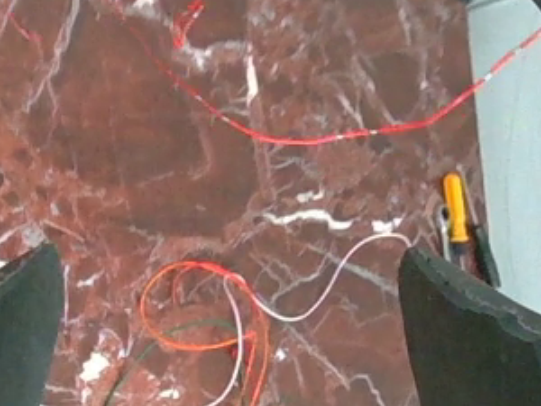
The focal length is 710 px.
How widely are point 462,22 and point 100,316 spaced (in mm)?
593

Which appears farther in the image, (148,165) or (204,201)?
(204,201)

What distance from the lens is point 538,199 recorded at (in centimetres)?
85.6

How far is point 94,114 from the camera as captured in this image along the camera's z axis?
1.582 ft

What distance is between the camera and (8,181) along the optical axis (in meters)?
0.433

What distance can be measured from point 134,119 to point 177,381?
19.0 cm

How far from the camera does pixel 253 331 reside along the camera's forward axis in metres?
0.563

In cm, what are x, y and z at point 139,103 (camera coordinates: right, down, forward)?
(-9.6, -7.3, 51.0)

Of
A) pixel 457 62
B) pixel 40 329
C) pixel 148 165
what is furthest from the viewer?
pixel 457 62

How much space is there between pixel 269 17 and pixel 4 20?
0.249 metres

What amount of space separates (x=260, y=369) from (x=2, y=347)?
0.468 m

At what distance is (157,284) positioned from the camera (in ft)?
1.654

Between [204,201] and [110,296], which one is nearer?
[110,296]

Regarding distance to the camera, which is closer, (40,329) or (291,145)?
(40,329)

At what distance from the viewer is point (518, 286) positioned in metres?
0.873

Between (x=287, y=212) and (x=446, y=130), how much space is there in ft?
0.915

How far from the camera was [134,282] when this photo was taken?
0.491m

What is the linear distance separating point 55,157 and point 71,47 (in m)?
0.079

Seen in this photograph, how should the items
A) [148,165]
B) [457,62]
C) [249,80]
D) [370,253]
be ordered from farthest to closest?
[457,62], [370,253], [249,80], [148,165]

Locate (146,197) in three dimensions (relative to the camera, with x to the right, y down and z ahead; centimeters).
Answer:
(-8.9, -0.4, 50.5)

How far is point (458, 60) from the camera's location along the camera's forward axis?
83.6 centimetres

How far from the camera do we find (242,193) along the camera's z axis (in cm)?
57.2

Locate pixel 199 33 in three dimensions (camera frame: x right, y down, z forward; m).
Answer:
(-0.057, -0.136, 0.557)
